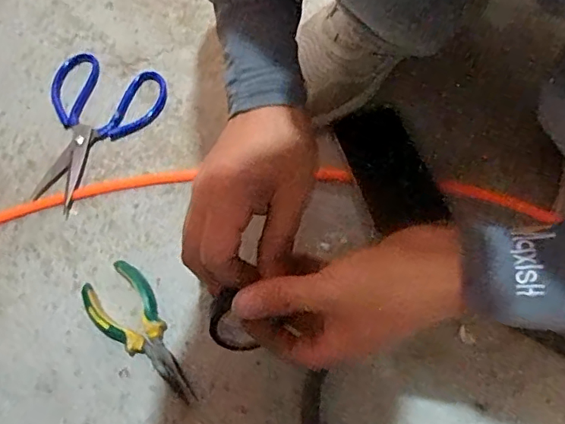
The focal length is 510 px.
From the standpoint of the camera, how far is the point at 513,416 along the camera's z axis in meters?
0.468

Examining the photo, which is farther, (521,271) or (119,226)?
(119,226)

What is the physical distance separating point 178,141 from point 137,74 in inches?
4.29

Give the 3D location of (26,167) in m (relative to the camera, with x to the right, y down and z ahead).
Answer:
(-0.289, -0.050, 0.582)

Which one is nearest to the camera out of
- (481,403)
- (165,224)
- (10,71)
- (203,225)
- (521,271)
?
(521,271)

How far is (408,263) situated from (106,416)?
1.134 feet

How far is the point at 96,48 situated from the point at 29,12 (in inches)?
4.53

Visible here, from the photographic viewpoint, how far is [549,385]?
479mm

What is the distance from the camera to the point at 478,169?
1.772 ft

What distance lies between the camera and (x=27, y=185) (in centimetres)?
57.5

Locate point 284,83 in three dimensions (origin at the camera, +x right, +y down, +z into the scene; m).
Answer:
(0.001, -0.090, 0.359)

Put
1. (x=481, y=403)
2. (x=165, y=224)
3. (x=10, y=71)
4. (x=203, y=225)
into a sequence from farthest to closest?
1. (x=10, y=71)
2. (x=165, y=224)
3. (x=481, y=403)
4. (x=203, y=225)

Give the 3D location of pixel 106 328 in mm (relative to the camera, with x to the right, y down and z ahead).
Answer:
(-171, 114, 502)

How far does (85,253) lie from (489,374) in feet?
1.385

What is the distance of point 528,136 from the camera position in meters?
0.519

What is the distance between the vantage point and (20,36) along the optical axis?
646 millimetres

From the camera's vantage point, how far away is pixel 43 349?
0.509 m

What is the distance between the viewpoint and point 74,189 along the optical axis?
22.29 inches

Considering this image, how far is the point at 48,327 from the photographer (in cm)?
51.6

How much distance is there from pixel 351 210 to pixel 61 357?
0.326 metres

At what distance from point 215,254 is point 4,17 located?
1.730 feet

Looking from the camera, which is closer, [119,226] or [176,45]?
[119,226]
